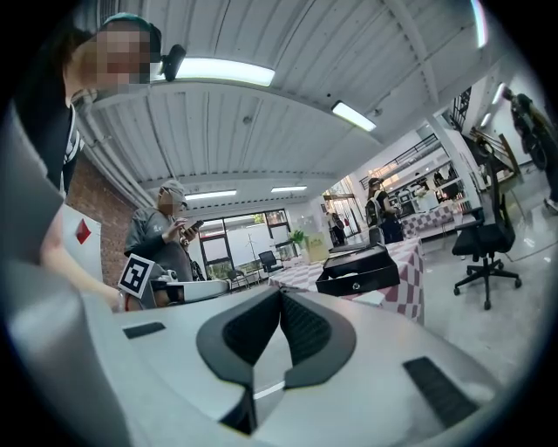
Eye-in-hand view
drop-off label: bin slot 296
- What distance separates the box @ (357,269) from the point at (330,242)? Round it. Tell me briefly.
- Roughly 480 cm.
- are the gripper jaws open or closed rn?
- tips look closed together
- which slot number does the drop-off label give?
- slot 296
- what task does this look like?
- unclear, no object being handled; maybe setup or demo prep
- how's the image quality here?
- Strong fisheye distortion with dark corners, but it's bright enough and fairly clear apart from a pixelated face.
